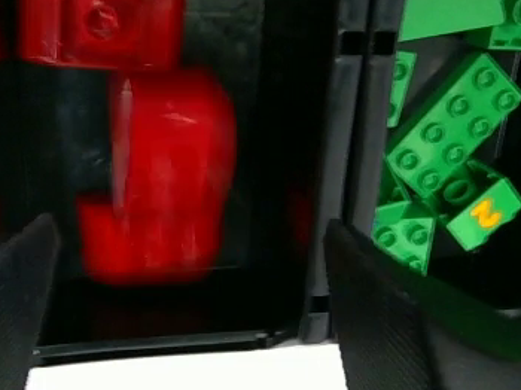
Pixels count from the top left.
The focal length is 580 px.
I'd like the distance from the camera to the red lego near [79, 23]. Measure in centimetres. Round it. Digits only. -> 19
Sideways move to line up with the red lego near [79, 23], please. Measure in centimetres. Round it. Digits only. Positive means right. -> -4
